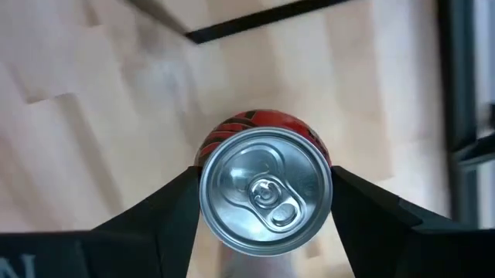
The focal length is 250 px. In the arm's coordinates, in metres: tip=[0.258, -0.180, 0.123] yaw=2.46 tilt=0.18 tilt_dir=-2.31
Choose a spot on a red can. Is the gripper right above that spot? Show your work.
Red can: at (265, 191)
Going straight down, the gripper lands at: (270, 180)
Error right in the picture ≈ -0.003 m
Error up in the picture ≈ -0.003 m
Picture right, in the arm's axes = (cos(yaw), sin(yaw)) = (cos(2.46), sin(2.46)) = (-0.777, 0.630)
Picture up, in the arm's axes = (-sin(yaw), cos(yaw)) = (-0.630, -0.777)
Move = error right × picture right + error up × picture up = -0.003 × (-0.777, 0.630) + (-0.003) × (-0.630, -0.777) = (0.004, 0.000) m
New position = tip + move = (0.258, -0.180) + (0.004, 0.000) = (0.262, -0.180) m
Length of the move = √(0.004² + 0.000²) = 0.004 m
Lined up (within 0.02 m)? 0.004 < 0.02, so yes
